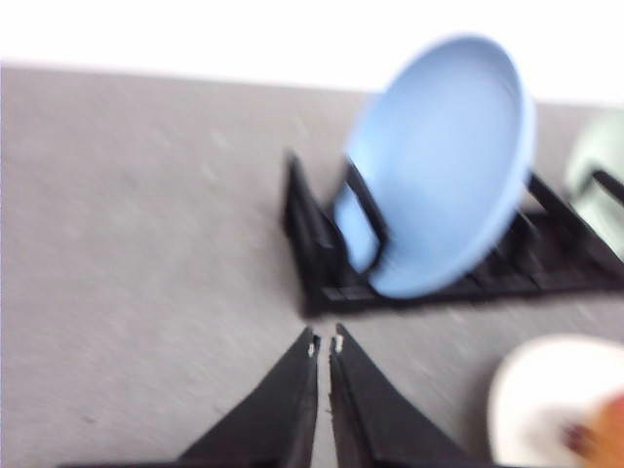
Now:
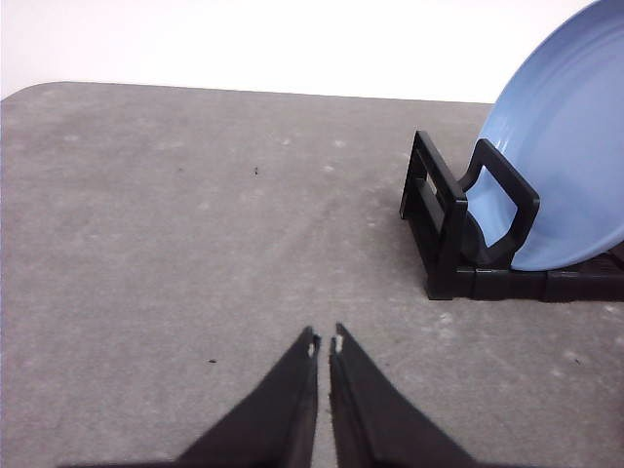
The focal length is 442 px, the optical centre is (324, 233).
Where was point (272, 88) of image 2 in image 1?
[143, 68]
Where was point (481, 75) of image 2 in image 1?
[357, 64]
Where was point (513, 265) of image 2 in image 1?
[375, 288]
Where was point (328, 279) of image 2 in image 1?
[212, 311]
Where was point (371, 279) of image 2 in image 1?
[254, 306]
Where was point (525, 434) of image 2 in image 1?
hidden
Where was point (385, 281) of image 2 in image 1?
[267, 307]
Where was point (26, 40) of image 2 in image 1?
out of view
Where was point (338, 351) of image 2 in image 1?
on the gripper
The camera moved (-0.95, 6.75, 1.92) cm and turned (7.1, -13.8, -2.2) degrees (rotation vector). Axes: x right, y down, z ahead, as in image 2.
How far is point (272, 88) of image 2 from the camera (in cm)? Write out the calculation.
Same point in image 1: (143, 68)
Lens distortion: small
With the camera's turn undone = (143, 68) rotated by (-7.1, 13.8, 2.2) degrees = (267, 132)
Parallax in y = 132 − 88 = 44 px
Pixels from centre = 132 − 233 = -101 px
Depth = (focal length × move down − pixels from centre × move ahead) ÷ parallax = (442 × 6.75 − (-101) × 1.92) ÷ 44 = (2983.5 − (-193.92)) ÷ 44 = 3177.42 ÷ 44 = 72.2 cm
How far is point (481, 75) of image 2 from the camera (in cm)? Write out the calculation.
Same point in image 1: (357, 64)
Lens distortion: small
With the camera's turn undone = (357, 64) rotated by (-7.1, 13.8, 2.2) degrees = (470, 121)
Parallax in y = 121 − 75 = 46 px
Pixels from centre = 121 − 233 = -112 px
Depth = (focal length × move down − pixels from centre × move ahead) ÷ parallax = (442 × 6.75 − (-112) × 1.92) ÷ 46 = (2983.5 − (-215.04)) ÷ 46 = 3198.54 ÷ 46 = 69.5 cm
